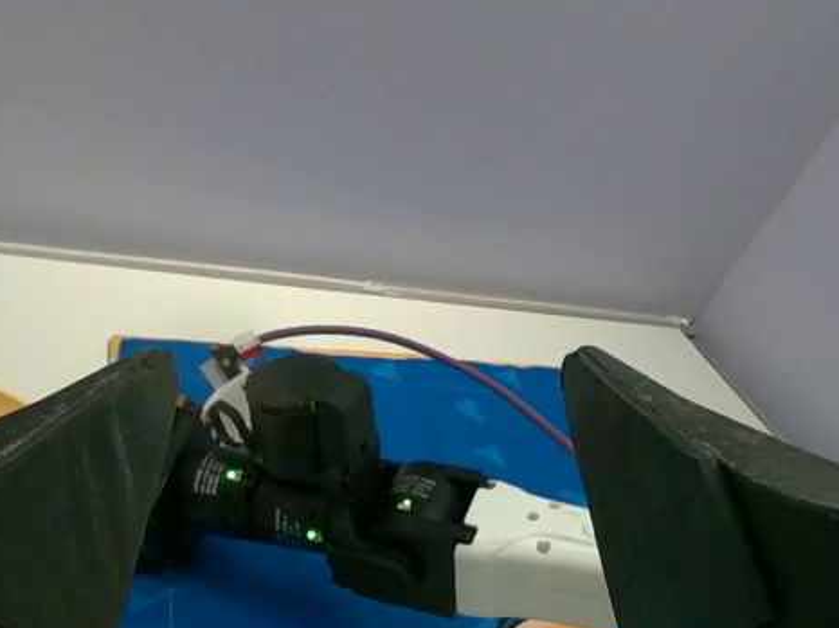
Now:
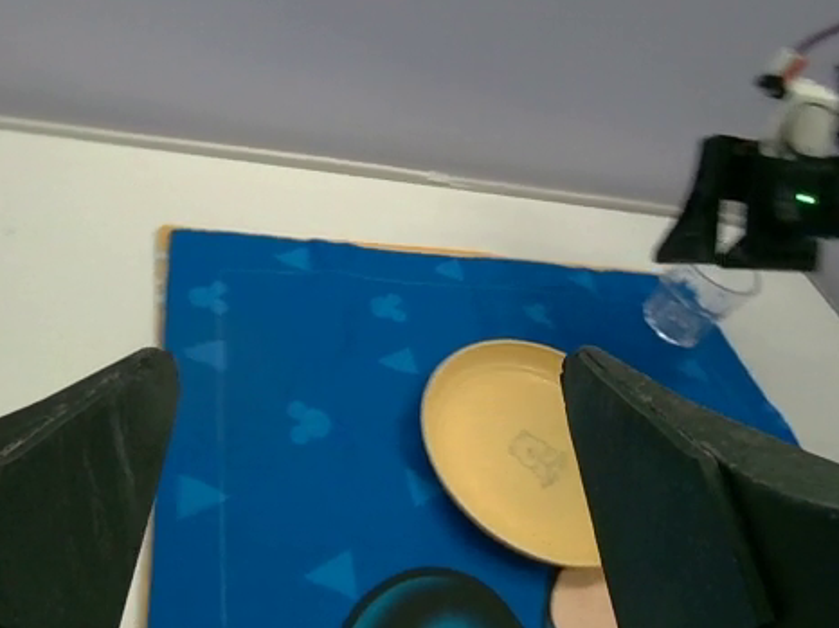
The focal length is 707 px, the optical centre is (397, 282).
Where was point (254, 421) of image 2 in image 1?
hidden
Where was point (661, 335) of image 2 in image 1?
hidden
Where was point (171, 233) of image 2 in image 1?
[122, 341]
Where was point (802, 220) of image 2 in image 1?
moved
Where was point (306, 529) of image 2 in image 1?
[253, 619]
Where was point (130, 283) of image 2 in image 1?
hidden
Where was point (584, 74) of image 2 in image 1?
[500, 192]
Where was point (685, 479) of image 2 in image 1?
on the gripper
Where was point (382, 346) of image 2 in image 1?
hidden
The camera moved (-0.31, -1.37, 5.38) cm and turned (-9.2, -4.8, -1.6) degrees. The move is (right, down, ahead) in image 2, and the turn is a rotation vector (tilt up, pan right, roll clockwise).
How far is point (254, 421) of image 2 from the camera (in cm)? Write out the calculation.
Same point in image 1: hidden, so can't triangulate
Depth ≈ 49.7 cm
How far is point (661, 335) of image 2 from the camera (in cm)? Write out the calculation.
Same point in image 1: hidden, so can't triangulate
Depth ≈ 71.6 cm
